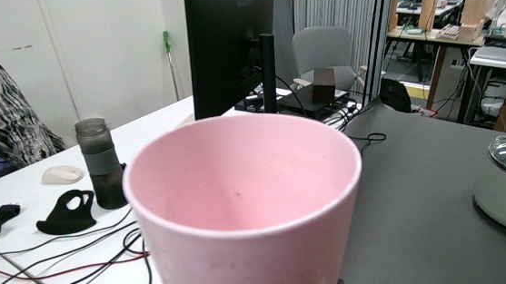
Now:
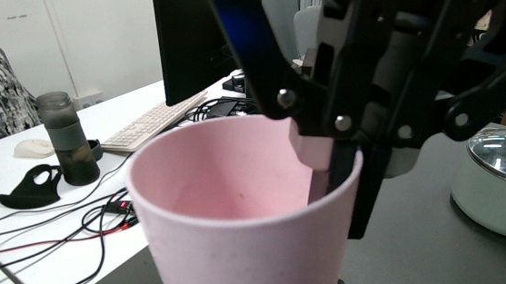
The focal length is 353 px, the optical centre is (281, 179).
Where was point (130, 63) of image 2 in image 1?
[130, 87]
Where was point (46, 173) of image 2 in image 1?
[78, 198]
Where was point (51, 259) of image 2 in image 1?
[99, 282]
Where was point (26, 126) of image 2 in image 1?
[43, 153]
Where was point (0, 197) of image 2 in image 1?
[38, 223]
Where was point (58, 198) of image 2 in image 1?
[94, 222]
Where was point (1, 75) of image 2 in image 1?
[17, 105]
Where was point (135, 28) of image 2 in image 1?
[135, 54]
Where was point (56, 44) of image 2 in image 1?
[60, 73]
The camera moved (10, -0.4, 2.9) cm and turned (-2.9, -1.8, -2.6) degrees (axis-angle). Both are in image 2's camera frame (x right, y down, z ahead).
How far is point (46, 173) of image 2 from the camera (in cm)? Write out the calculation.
Match in image 1: (78, 198)
Lens distortion: small
Without the rotation = (78, 198) rotated by (2.9, 1.8, 2.6) degrees = (92, 171)
Parallax in x = 92 - 46 = 46 px
Pixels from centre = 92 - 281 = -189 px
Depth = (focal length * move right - pixels from centre * move ahead) / parallax = (353 * 10 - (-189) * 2.9) / 46 = (3530 - (-548.1)) / 46 = 4078.1 / 46 = 88.7 cm
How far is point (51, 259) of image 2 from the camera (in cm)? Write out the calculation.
Match in image 1: (99, 282)
Lens distortion: small
Without the rotation = (99, 282) rotated by (2.9, 1.8, 2.6) degrees = (111, 254)
Parallax in x = 111 - 51 = 60 px
Pixels from centre = 111 - 281 = -170 px
Depth = (focal length * move right - pixels from centre * move ahead) / parallax = (353 * 10 - (-170) * 2.9) / 60 = (3530 - (-493)) / 60 = 4023 / 60 = 67.0 cm
